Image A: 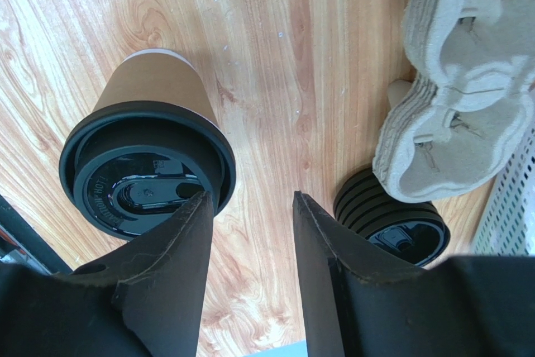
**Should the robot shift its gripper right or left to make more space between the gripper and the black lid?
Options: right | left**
right

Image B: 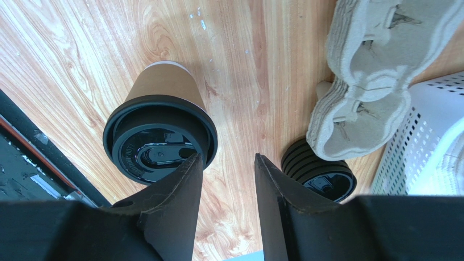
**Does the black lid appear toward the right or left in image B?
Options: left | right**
left

